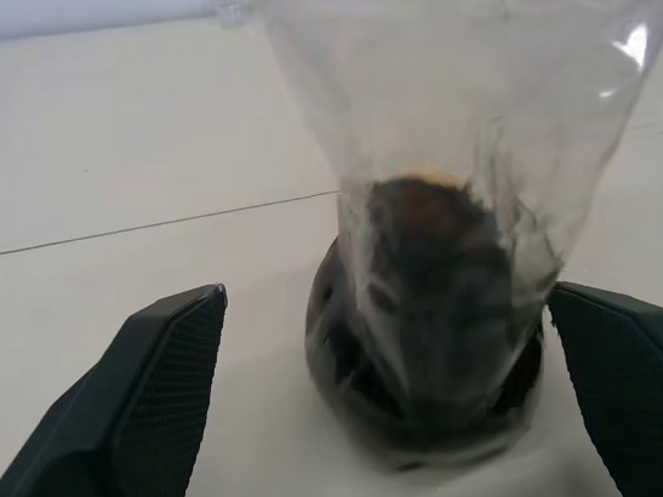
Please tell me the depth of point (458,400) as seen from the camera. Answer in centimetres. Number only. 8
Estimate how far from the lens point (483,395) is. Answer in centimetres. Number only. 8
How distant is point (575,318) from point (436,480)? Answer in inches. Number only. 2
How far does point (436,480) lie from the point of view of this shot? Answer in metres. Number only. 0.10
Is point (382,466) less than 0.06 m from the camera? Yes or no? no
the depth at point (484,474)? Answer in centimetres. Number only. 10
